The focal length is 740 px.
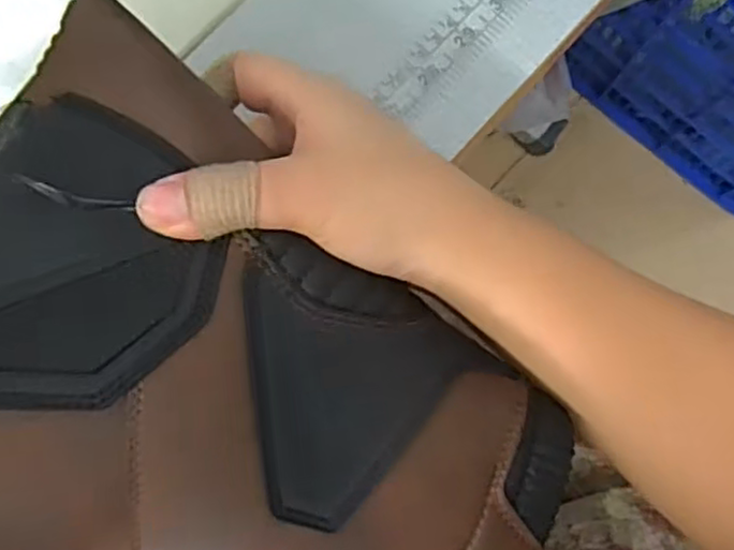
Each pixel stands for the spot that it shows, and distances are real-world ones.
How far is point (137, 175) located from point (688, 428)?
209 mm

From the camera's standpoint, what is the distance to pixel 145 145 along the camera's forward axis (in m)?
0.250

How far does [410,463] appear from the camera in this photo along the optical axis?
10.19 inches

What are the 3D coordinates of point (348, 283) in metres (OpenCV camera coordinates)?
(-0.006, 0.002, 0.260)

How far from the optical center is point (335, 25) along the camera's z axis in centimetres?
33.9

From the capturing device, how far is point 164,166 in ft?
0.817

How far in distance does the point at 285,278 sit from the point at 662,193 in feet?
3.142

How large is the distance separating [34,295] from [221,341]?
0.197ft

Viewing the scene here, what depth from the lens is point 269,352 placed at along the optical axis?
250 millimetres

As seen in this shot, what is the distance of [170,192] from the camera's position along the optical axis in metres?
0.237

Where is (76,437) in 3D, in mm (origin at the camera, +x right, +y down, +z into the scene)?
(-91, 50, 241)

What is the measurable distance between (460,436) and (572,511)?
205mm

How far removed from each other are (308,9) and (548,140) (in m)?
0.773

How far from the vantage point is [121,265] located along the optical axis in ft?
0.793

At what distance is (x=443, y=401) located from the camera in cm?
26.4

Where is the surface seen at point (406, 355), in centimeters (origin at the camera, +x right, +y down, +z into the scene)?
(1.4, 2.7, 26.3)

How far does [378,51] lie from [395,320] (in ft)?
0.462

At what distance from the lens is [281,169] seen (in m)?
0.240
